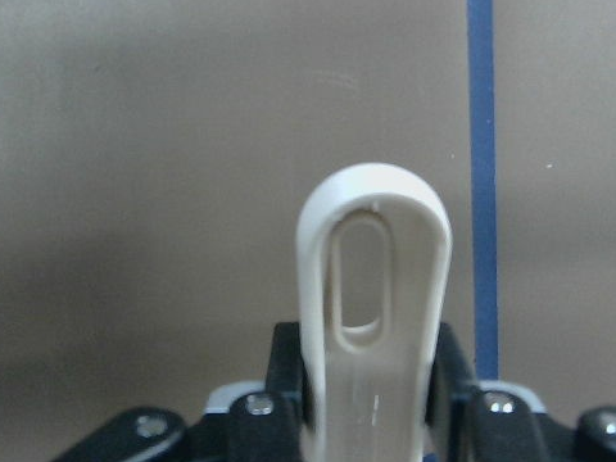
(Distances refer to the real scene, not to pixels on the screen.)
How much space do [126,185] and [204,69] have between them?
49 millimetres

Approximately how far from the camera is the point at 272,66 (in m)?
0.21

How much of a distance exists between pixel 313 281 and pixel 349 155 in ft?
0.33

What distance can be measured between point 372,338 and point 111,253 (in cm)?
10.9

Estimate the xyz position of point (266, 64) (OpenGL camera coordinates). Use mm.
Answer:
(-15, 59, -211)

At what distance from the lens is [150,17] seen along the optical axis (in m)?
0.20

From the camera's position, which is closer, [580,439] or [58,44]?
[580,439]

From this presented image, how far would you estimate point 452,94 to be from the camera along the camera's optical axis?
0.721ft

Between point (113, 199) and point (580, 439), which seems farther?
point (113, 199)

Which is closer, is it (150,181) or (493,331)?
(150,181)

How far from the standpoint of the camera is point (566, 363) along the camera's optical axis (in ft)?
0.80

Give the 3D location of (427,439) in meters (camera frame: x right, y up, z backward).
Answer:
(0.047, -0.081, -0.232)

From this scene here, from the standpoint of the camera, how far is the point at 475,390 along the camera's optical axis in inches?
4.71

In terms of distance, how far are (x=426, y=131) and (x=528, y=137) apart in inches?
1.59

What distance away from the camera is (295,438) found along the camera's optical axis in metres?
0.10

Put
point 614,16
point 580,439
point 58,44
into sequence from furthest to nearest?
1. point 614,16
2. point 58,44
3. point 580,439

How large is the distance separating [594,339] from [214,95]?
18.0 centimetres

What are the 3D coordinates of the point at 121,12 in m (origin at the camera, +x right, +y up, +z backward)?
(-0.064, 0.075, -0.203)

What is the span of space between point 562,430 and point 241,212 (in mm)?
137

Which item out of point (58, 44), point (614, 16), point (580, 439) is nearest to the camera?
point (580, 439)

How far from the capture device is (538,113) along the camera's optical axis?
225mm

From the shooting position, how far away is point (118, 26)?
203 millimetres

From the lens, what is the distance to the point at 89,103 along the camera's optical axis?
20.6 cm
